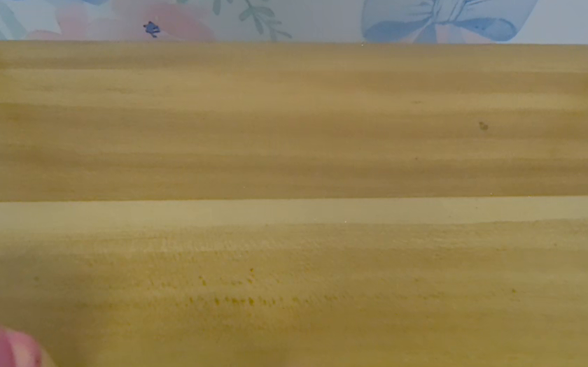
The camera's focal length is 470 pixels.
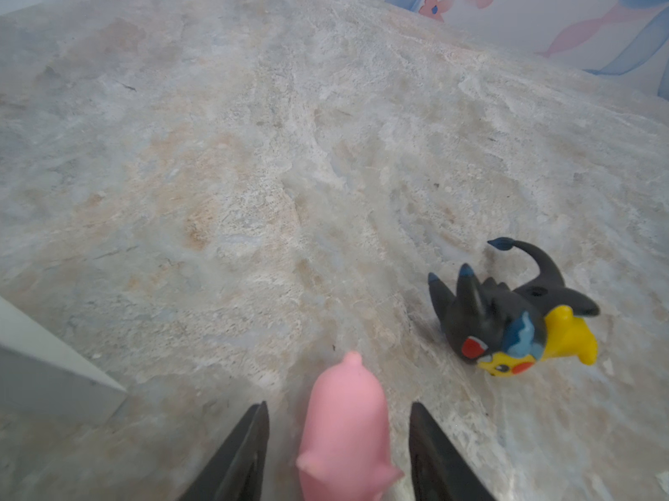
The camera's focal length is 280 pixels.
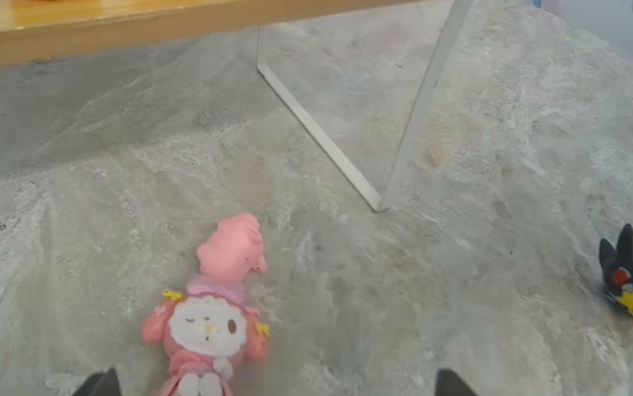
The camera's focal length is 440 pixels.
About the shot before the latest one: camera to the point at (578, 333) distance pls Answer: 109 millimetres
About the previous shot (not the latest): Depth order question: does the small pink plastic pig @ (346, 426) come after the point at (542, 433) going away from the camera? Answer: nope
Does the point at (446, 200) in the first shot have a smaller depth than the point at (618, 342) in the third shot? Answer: yep
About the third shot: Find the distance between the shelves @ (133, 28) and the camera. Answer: 139 millimetres
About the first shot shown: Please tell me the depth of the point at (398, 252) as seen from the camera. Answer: 145 millimetres
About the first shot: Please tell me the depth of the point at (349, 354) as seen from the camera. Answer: 126 millimetres
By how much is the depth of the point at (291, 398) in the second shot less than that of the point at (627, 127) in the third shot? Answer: 331 millimetres
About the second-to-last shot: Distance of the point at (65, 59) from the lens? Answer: 224 millimetres
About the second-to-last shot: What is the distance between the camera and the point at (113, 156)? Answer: 176 millimetres
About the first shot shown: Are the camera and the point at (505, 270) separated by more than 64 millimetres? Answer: yep
